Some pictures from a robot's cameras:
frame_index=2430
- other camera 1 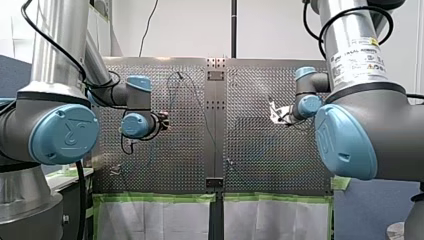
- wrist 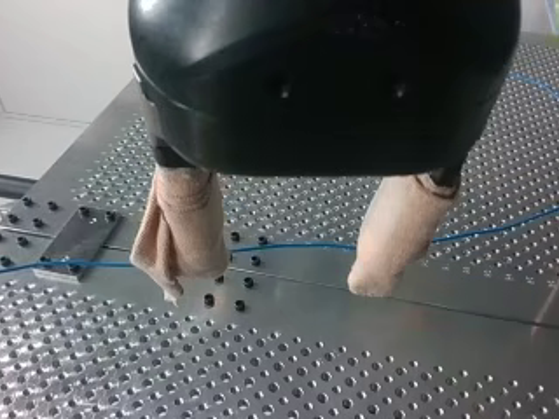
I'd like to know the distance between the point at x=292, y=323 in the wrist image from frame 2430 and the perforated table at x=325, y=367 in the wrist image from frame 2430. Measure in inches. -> 2.0 inches.
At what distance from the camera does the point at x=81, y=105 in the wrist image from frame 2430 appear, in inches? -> 75.2 inches.
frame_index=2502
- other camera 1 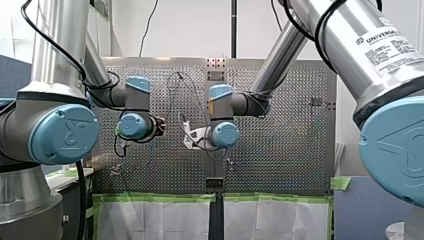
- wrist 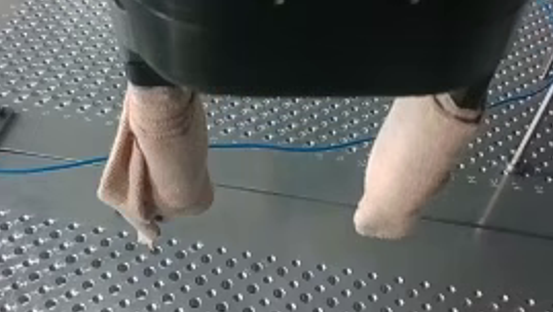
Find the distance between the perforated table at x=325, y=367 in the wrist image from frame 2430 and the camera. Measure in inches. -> 17.4 inches.
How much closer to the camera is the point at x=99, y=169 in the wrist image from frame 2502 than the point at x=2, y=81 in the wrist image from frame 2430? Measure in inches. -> 54.0 inches.
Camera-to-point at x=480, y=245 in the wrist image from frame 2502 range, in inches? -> 20.5 inches.
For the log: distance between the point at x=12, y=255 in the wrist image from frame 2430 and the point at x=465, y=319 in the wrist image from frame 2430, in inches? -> 17.5 inches.
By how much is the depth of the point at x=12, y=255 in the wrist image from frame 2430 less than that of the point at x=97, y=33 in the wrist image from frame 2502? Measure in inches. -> 5.8 inches.
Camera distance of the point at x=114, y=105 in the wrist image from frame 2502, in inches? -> 23.6 inches.
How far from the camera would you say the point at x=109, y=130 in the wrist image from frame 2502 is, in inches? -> 22.6 inches.
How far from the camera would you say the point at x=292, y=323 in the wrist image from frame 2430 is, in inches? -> 18.7 inches.
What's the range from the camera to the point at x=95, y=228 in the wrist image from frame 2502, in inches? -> 19.4 inches.
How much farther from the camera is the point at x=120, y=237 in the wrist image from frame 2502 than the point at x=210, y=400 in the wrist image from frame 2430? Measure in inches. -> 3.0 inches.
